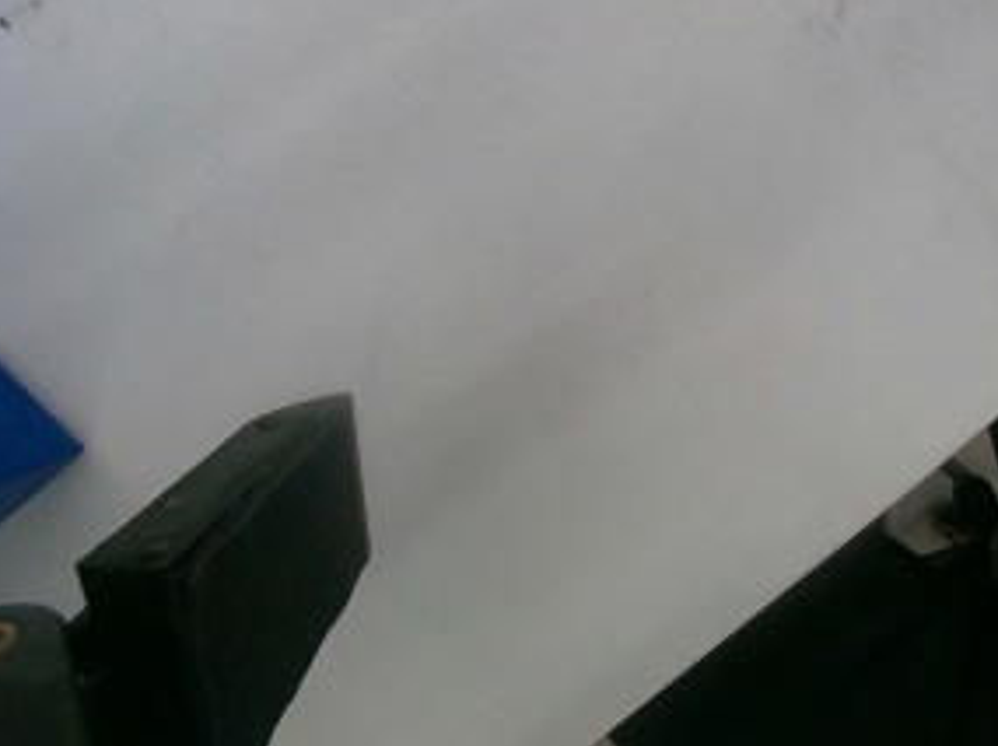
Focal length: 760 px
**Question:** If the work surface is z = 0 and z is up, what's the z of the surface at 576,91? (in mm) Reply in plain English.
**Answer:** It's 0 millimetres up.

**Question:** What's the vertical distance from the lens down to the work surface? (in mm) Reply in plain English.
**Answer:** It's 193 millimetres up.

